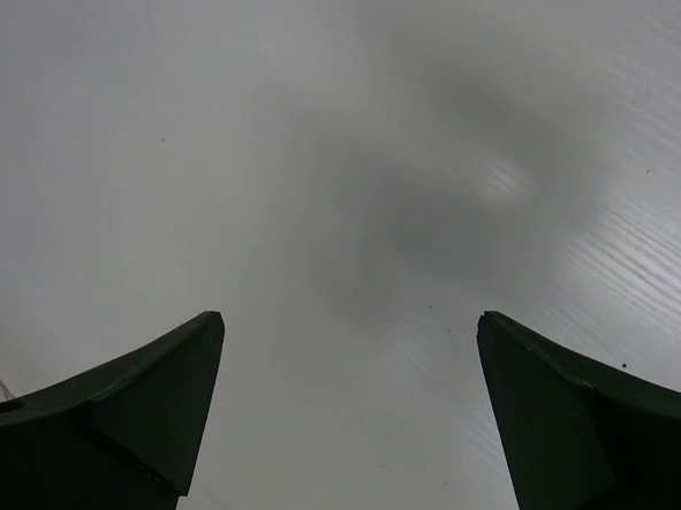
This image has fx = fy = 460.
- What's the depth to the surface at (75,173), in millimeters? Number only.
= 363
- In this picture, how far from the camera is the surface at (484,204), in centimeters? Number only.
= 24.6
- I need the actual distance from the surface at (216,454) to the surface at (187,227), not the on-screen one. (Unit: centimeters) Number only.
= 17.9
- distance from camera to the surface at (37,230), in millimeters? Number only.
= 392
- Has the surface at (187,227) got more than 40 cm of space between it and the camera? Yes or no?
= no
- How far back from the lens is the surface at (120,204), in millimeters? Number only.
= 350
